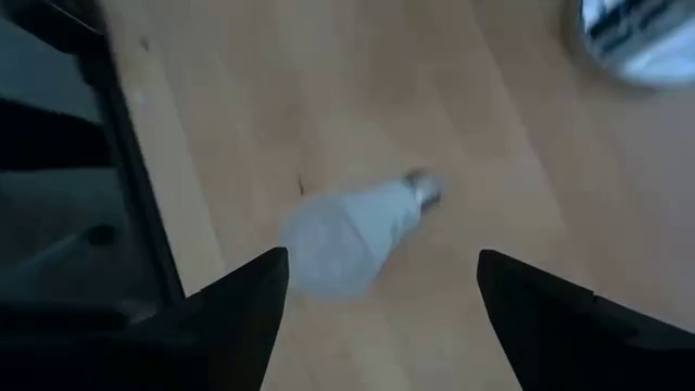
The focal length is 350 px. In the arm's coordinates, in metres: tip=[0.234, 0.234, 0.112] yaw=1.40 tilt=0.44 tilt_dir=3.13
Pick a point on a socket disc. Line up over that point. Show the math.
Socket disc: at (641, 43)
Where the gripper would land: (378, 239)
Error right in the image ≈ 0.159 m
Error up in the image ≈ 0.120 m
Image right, in the arm's axes = (cos(yaw), sin(yaw)) = (cos(1.40), sin(1.40)) = (0.170, 0.985)
Image up, in the arm's axes = (-sin(yaw), cos(yaw)) = (-0.985, 0.170)
Move = error right × image right + error up × image up = 0.159 × (0.170, 0.985) + 0.120 × (-0.985, 0.170) = (-0.091, 0.177) m
Goal = tip + move = (0.234, 0.234) + (-0.091, 0.177) = (0.143, 0.411) m
Distance to move = √((-0.091)² + 0.177²) = 0.199 m
Lined up before the move (within 0.02 m)? 0.199 ≥ 0.02, so no
